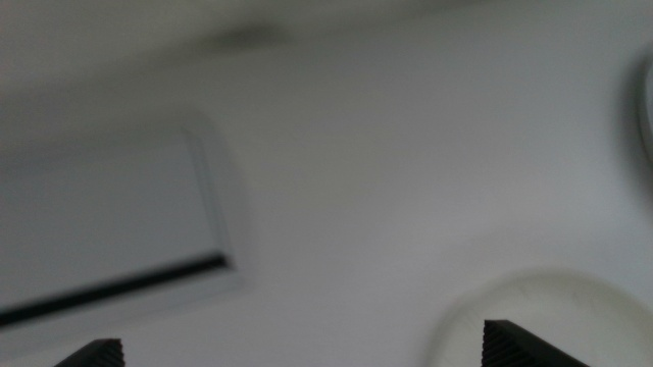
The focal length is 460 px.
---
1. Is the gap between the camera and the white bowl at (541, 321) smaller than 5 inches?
no
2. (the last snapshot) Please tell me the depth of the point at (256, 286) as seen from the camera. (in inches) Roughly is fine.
13
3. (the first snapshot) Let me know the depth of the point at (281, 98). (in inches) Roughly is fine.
14
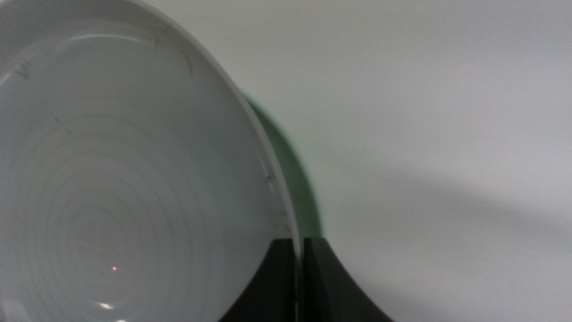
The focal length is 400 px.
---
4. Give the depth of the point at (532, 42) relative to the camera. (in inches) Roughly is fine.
7
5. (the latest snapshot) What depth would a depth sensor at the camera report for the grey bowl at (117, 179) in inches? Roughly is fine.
6
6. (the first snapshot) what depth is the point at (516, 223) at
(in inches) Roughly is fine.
13
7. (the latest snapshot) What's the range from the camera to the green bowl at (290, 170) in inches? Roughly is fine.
8
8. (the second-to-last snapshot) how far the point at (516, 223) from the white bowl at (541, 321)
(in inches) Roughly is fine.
3
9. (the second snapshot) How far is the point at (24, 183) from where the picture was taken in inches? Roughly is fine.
6
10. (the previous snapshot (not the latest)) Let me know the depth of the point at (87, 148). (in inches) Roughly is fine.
13
